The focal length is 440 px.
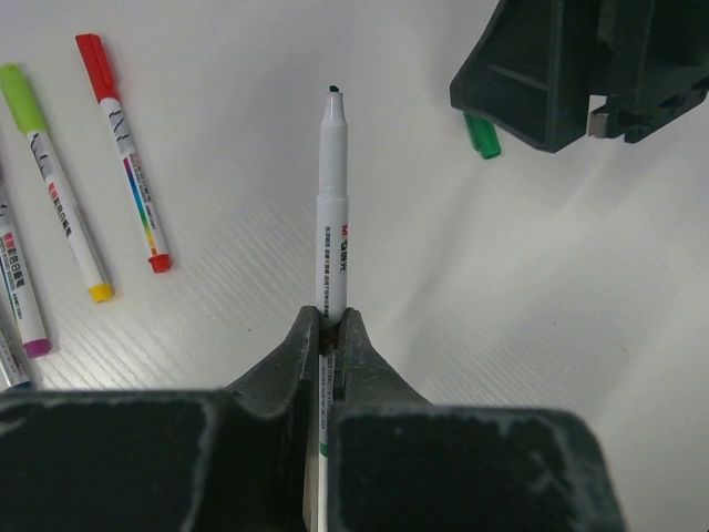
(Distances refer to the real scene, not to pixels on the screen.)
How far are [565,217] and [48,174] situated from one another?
0.934ft

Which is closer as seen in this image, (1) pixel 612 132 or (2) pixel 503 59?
(1) pixel 612 132

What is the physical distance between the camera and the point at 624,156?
9.94 inches

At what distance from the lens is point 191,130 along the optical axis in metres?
0.242

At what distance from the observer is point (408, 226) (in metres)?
0.241

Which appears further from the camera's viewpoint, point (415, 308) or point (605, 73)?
point (415, 308)

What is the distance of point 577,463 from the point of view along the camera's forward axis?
0.032 meters

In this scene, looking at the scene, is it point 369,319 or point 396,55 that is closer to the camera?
point 369,319

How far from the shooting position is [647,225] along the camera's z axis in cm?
24.8

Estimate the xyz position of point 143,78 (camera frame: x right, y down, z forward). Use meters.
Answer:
(-0.120, -0.109, 0.245)

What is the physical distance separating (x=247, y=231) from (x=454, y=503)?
0.720 ft

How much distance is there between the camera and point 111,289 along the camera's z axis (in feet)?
0.749

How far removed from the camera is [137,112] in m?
0.242

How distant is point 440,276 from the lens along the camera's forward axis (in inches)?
9.37

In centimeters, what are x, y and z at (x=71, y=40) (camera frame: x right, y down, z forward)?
(-16.2, -13.1, 24.6)

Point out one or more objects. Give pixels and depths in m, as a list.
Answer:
- lime-capped pen [55,182]: 0.228 m
- red-capped pen [123,155]: 0.235 m
- uncapped pen [332,201]: 0.123 m

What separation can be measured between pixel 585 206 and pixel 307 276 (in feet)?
0.536

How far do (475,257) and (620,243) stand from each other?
0.086 meters
